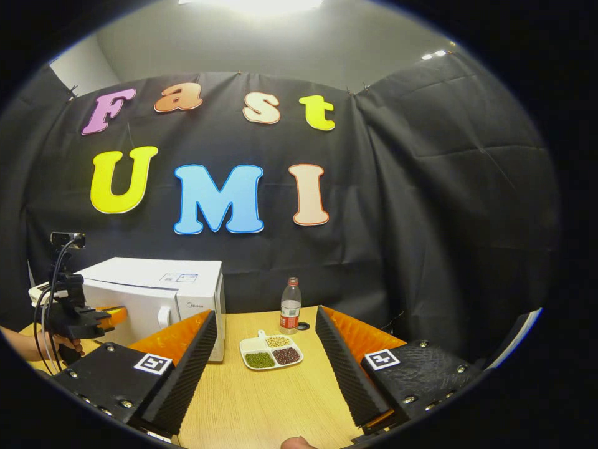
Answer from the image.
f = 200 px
The depth of the surface at column 162, row 352 is 2.6 in.
Of the two, the bottle @ column 289, row 306 and the food tray @ column 271, row 352, the farther is the bottle.
By my estimate, the surface at column 405, row 197 is 32.4 in from the camera.
By my estimate, the surface at column 162, row 217 is 24.0 in from the camera.
The surface at column 332, row 295 sits 33.4 in from the camera.
As the crow flies, the bottle @ column 289, row 306 to the food tray @ column 271, row 352 is 6.9 in.
